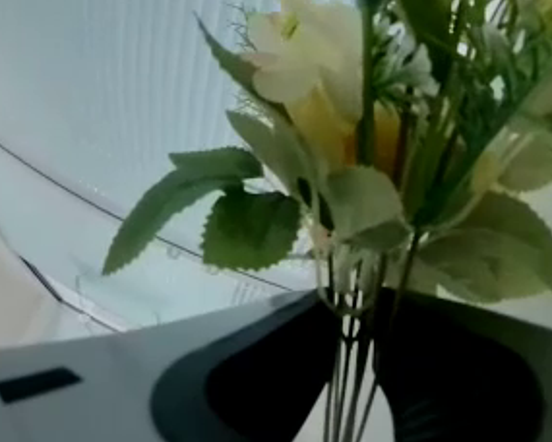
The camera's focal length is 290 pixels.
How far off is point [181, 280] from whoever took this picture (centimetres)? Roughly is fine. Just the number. 95
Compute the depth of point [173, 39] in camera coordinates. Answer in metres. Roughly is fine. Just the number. 0.35
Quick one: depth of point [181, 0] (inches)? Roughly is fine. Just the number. 12
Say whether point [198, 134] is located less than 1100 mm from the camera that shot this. Yes
